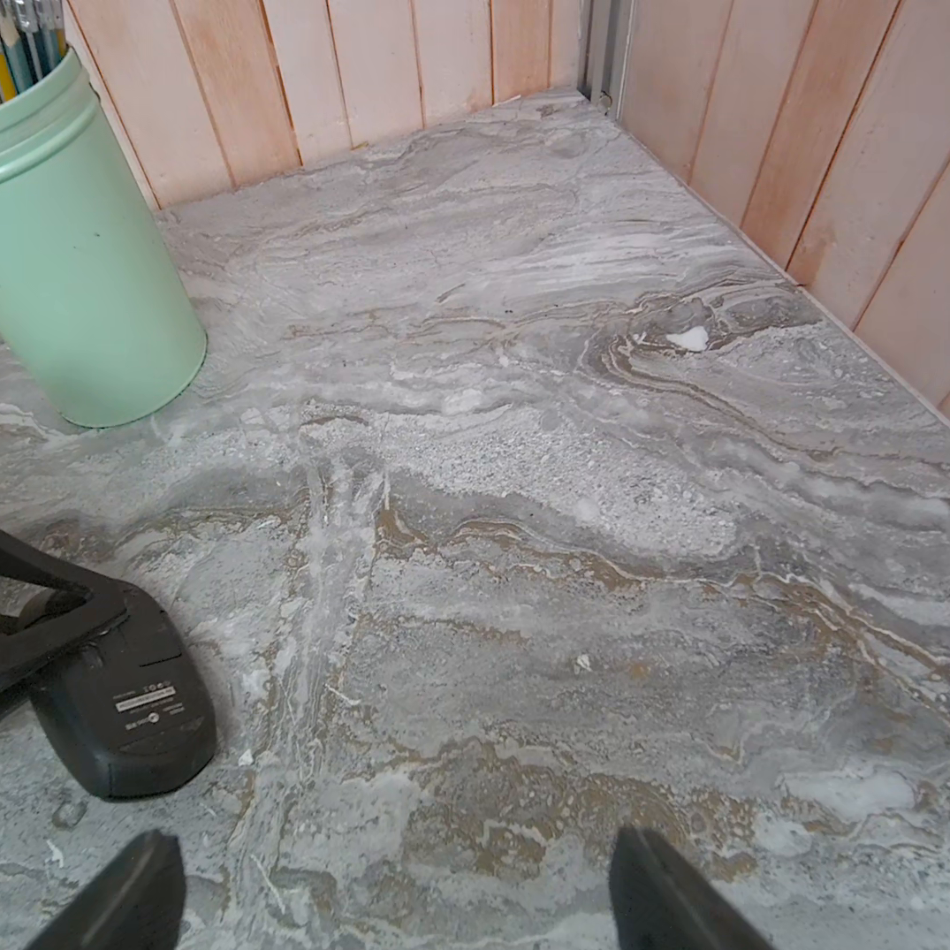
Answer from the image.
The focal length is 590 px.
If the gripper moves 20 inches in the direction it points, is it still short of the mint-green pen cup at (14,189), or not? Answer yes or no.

no

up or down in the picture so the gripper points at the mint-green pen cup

up

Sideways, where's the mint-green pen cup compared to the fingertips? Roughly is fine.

left 7 inches

